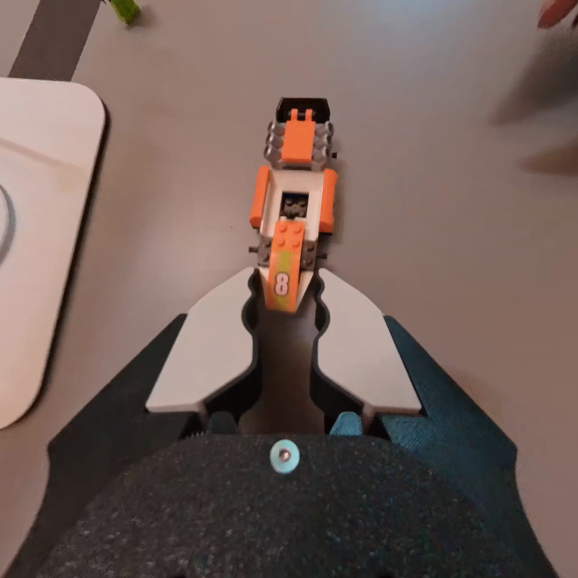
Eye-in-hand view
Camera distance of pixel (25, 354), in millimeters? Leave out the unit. 144
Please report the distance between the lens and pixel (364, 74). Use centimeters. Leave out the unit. 16.5
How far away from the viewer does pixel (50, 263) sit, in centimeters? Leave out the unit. 15.1
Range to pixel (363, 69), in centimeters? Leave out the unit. 16.6
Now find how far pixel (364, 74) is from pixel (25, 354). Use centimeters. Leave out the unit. 27.8
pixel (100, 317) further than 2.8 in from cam yes
